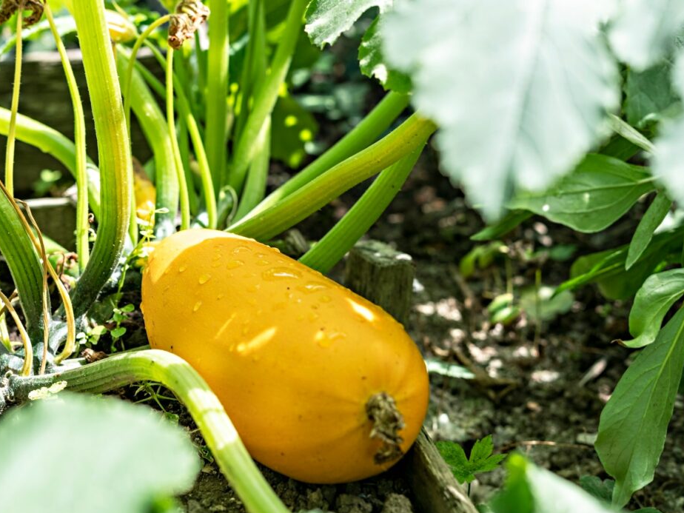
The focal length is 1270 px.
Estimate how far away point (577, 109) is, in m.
0.589
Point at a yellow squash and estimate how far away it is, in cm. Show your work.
Pixel: (288, 356)
Edges: (154, 249), (407, 447)
Span in the image = sqrt((407 - 154)**2 + (447 - 249)**2) = 321 px
Physical span ~ 20.2 cm
Distance = focal length * physical span / span in the image = 1270 * 20.2 / 321 = 79.9 cm
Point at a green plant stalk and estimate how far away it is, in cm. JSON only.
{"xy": [195, 406], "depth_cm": 71.3}
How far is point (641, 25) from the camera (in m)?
0.628
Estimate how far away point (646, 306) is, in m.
0.826
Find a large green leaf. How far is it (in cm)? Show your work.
Pixel: (589, 193)
Edges: (508, 206), (650, 178)
Span in the image = sqrt((650 - 508)**2 + (206 - 178)**2) = 145 px
Physical span ~ 10.1 cm
Distance = focal length * physical span / span in the image = 1270 * 10.1 / 145 = 88.5 cm
